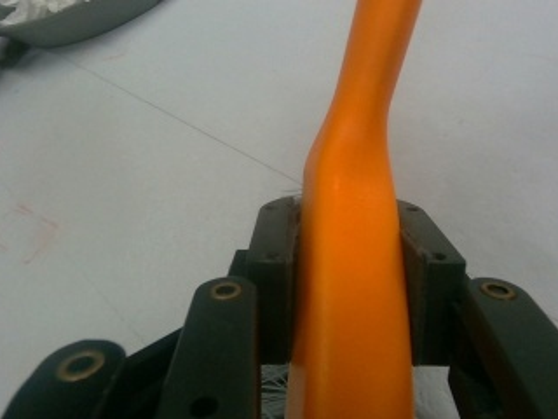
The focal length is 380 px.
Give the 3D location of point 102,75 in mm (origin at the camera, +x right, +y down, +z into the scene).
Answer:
(-123, -93, 273)

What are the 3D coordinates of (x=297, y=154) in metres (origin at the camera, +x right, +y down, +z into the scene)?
(0.009, -0.026, 0.183)

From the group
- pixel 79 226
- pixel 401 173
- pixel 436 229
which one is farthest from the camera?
pixel 79 226

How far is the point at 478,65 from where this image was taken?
0.176 meters

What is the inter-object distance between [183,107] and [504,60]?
0.566 feet

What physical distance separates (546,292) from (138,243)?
0.169 m

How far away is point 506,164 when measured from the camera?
0.482 ft

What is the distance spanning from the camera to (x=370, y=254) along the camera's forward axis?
3.22 inches

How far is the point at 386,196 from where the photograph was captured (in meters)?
0.092

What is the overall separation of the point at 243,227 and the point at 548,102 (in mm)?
144

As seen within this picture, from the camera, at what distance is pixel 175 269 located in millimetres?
171

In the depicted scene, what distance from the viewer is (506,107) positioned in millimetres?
160

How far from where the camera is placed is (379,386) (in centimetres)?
6.7

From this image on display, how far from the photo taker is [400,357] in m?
0.070

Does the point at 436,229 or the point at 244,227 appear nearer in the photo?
the point at 436,229

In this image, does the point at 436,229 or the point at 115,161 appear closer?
the point at 436,229

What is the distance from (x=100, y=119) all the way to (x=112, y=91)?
0.025 metres

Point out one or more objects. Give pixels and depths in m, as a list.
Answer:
- orange handle (354, 217): 0.087 m
